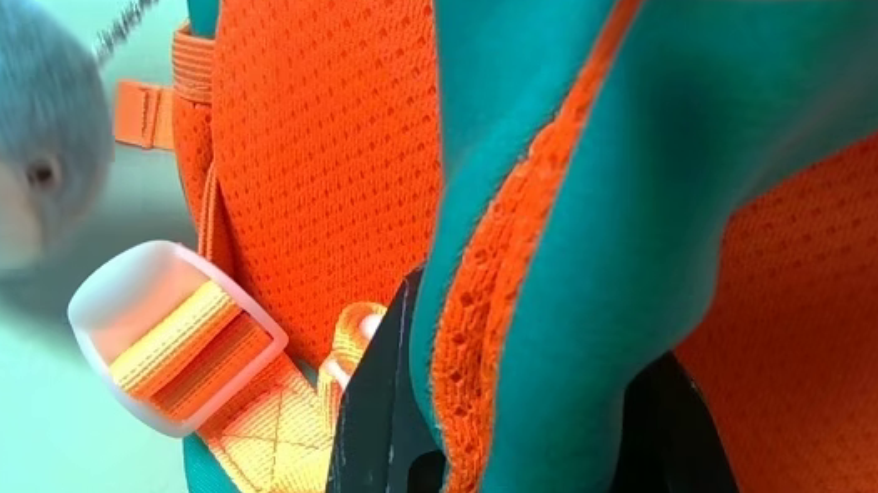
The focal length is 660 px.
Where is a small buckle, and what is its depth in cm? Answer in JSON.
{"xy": [171, 333], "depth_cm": 12.8}
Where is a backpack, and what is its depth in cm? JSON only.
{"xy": [626, 167], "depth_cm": 5.6}
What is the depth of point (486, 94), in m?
0.068
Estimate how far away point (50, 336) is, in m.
0.210
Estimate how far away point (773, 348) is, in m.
0.101
